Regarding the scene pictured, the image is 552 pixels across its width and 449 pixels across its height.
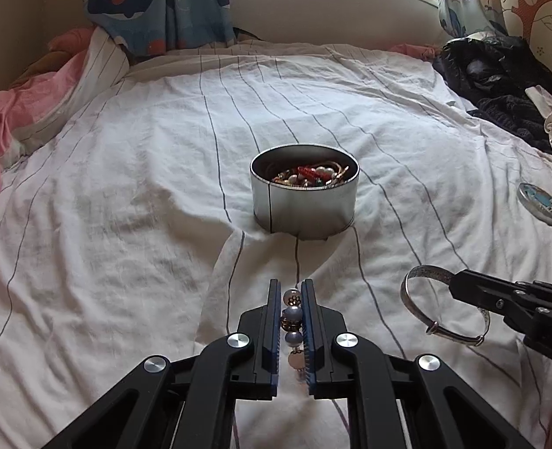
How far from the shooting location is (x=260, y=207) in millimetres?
233

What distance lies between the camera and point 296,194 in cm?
20.7

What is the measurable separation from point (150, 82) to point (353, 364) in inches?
31.36

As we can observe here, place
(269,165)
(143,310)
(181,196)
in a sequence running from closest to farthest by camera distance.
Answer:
(143,310) < (181,196) < (269,165)

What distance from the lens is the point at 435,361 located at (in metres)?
0.064

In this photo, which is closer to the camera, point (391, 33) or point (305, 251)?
point (305, 251)

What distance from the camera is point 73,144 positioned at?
35.1cm

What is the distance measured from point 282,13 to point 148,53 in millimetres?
546

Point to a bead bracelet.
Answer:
(293, 320)

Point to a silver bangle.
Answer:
[425, 272]

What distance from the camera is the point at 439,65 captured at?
779mm

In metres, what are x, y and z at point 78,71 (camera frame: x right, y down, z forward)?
(-0.478, -0.360, 0.436)

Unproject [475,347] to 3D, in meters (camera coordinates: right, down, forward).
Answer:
(0.141, 0.088, 0.138)

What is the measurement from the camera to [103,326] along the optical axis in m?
0.142

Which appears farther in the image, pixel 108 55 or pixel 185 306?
pixel 108 55

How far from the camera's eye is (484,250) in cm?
20.9

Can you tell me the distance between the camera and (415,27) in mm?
928

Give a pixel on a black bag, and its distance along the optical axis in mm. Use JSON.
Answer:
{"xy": [499, 83], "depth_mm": 501}

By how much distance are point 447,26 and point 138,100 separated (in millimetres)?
1347

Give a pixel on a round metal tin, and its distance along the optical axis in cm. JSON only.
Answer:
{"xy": [305, 208], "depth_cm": 21.3}

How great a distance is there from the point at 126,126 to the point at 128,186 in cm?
23.1
